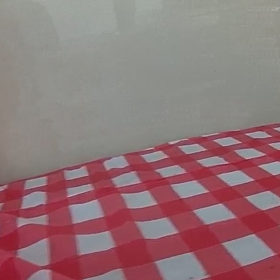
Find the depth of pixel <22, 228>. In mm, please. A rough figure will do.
322 millimeters.
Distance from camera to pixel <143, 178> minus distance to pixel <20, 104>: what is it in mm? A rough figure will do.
-70 millimeters.
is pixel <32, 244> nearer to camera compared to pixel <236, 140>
Yes.
